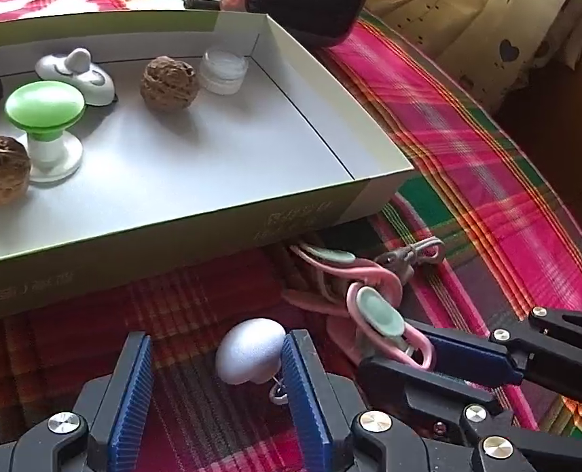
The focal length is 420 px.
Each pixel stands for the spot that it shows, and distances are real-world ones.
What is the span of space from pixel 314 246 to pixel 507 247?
162 millimetres

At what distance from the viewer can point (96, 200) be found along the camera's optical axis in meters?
0.156

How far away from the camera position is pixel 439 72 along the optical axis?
0.442 metres

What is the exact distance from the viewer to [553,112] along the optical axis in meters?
0.833

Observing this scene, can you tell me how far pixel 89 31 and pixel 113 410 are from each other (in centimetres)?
19.9

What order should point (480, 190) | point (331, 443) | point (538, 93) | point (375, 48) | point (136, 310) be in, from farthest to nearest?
point (538, 93) > point (375, 48) > point (480, 190) > point (136, 310) > point (331, 443)

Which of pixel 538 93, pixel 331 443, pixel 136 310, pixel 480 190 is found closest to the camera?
pixel 331 443

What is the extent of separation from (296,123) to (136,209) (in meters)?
0.118

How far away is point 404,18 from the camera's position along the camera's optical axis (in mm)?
690

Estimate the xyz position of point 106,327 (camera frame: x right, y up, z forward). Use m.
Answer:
(-0.062, -0.032, 0.130)

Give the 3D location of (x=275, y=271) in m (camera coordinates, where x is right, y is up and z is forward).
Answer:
(-0.006, -0.015, 0.174)

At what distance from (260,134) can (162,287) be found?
11.1cm

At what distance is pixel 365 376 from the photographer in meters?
0.147

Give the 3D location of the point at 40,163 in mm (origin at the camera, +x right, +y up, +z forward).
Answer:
(-103, 31, 149)

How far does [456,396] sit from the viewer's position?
12.7 cm

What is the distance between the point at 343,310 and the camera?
166mm

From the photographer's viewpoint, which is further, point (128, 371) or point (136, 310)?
point (136, 310)

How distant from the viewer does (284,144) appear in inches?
8.91

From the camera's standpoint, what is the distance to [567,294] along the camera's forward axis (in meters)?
0.273

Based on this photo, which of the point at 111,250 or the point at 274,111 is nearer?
the point at 111,250

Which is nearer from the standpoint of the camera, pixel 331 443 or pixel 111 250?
pixel 331 443

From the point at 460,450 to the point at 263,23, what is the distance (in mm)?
260

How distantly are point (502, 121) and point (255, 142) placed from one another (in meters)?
0.935
